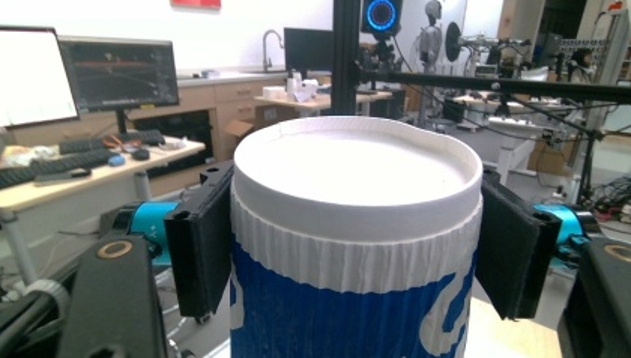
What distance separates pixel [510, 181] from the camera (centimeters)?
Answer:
282.0 cm.
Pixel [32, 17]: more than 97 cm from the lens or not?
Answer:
Yep.
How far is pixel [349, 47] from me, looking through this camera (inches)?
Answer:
49.4 in.
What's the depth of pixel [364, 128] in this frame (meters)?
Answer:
0.120 m.
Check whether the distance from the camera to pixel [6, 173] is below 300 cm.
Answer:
Yep.
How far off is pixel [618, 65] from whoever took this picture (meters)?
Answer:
1.413 m.
